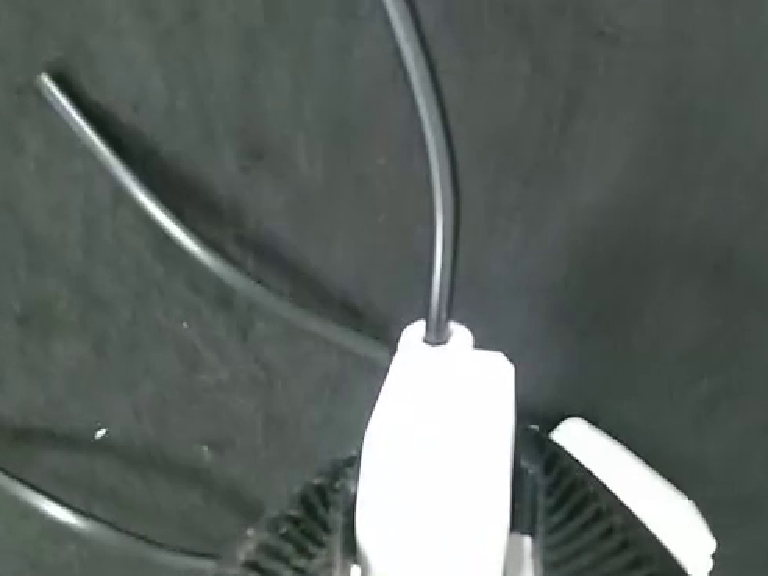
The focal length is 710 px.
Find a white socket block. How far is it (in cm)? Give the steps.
Pixel: (434, 515)
Edge pixels: (356, 502), (510, 509)
Apparent size = √((510 − 356)² + (509 − 502)²) = 154 px
Real size ≈ 2.4 cm
Depth = focal length × real size / apparent size = 710 × 2.4 / 154 = 11.1 cm
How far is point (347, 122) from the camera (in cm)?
15.1
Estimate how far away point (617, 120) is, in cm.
15.3
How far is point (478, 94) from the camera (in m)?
0.15
